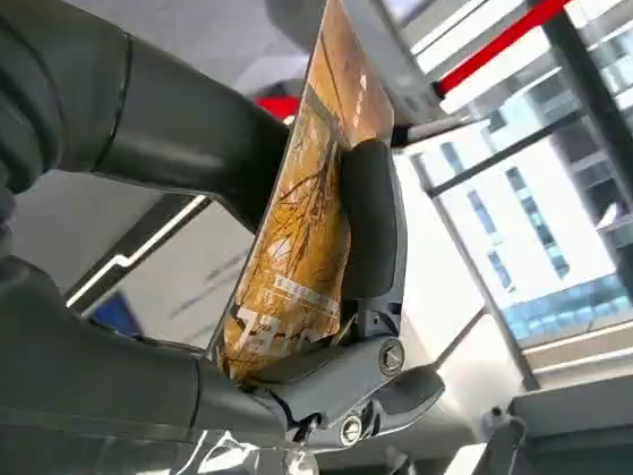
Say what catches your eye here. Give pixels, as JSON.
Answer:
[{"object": "card", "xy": [309, 205]}]

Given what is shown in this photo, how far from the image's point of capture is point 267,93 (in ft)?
11.621

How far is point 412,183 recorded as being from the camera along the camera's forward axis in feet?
13.052

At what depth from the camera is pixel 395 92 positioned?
50.29 inches

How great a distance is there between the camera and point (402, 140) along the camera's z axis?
118.5 centimetres
